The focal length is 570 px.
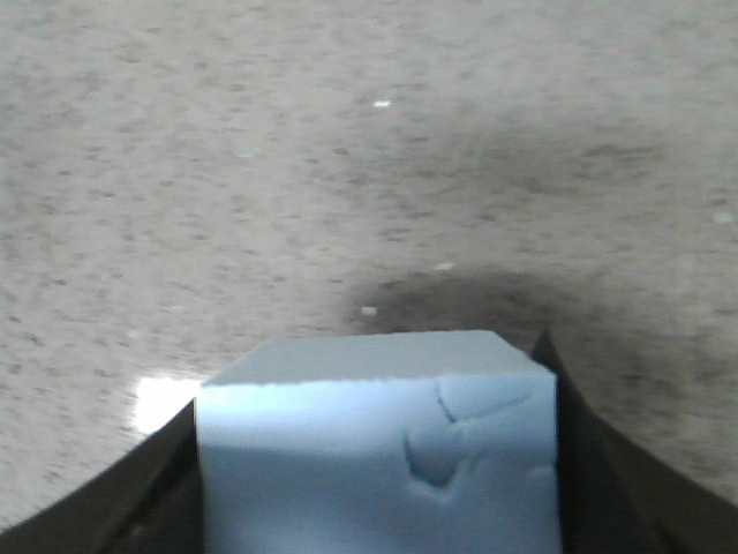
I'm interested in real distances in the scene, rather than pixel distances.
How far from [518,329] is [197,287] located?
4.46 inches

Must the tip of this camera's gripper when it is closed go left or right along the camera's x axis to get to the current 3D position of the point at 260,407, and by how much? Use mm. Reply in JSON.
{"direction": "left", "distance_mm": 19}

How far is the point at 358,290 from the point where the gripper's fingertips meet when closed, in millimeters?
85

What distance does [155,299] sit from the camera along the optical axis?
204 millimetres

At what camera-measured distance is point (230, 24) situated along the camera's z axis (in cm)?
21.2

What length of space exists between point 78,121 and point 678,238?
0.218 meters

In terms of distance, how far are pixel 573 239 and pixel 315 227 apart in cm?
9.0

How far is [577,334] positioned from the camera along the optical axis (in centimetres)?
19.4

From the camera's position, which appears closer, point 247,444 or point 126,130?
point 247,444

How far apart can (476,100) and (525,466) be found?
147 mm

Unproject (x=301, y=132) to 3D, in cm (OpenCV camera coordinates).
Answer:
(-2.3, -4.8, 20.6)

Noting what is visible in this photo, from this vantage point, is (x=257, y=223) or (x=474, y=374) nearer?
(x=474, y=374)

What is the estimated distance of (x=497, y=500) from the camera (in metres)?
0.086

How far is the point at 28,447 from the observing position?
0.205 metres

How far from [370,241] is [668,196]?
0.336ft

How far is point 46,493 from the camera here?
0.203 meters

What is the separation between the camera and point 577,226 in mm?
197

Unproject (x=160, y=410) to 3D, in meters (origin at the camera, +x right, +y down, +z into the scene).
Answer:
(-0.072, 0.051, 0.201)

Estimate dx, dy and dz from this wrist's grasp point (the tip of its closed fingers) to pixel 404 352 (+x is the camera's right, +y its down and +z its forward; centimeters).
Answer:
(0.4, -1.5, -1.0)

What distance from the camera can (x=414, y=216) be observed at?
0.200 m

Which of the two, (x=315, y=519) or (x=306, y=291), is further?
(x=306, y=291)

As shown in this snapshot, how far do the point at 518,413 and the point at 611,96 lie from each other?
15.2 cm

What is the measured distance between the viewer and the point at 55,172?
0.212 metres

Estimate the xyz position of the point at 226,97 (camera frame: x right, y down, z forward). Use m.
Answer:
(-0.051, -0.061, 0.209)

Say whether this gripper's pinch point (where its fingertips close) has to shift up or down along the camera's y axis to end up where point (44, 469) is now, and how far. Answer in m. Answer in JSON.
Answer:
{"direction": "down", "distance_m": 0.041}
